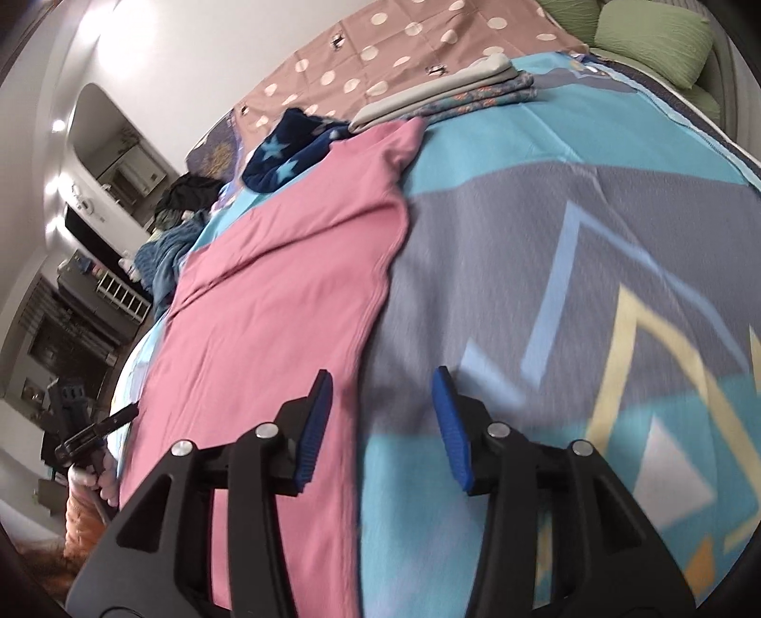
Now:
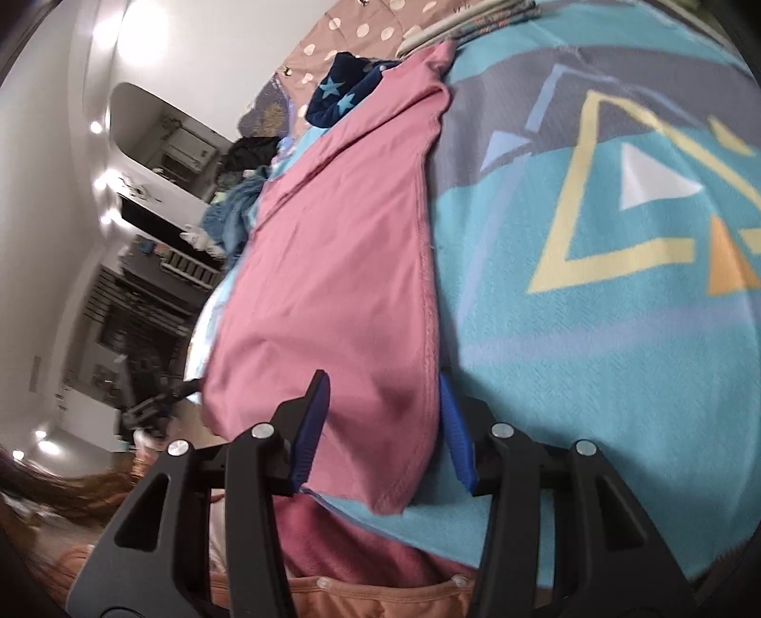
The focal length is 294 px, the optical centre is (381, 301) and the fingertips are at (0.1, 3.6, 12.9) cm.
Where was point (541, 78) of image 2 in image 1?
[548, 235]
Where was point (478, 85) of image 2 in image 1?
[450, 213]
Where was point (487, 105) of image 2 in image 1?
[462, 266]
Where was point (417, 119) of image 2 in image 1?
[358, 256]
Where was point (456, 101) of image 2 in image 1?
[416, 238]
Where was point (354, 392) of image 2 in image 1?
out of view
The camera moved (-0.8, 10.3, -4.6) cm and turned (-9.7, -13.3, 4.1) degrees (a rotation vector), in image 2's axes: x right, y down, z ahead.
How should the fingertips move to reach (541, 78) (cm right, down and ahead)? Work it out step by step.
Same point in image 1: (548, 235)
Lens distortion: too large to triangulate
Depth ≈ 14.6 cm
Right of the camera ≈ 12.0 cm
Down from the camera ≈ -16.8 cm
Offset = (right, down, depth) - fingertips = (12.0, -16.8, 14.6) - (0.1, 3.6, 12.9) = (11.9, -20.4, 1.7) cm
Between the fingers? no
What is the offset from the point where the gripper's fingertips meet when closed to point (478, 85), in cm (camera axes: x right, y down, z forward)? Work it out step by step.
Same point in image 1: (450, 213)
Lens distortion: too large to triangulate
Depth ≈ 19.7 cm
Right of the camera ≈ 8.6 cm
Down from the camera ≈ -19.2 cm
Offset = (right, down, depth) - fingertips = (8.6, -19.2, 19.7) - (0.1, 3.6, 12.9) = (8.5, -22.8, 6.8) cm
Between the fingers? no
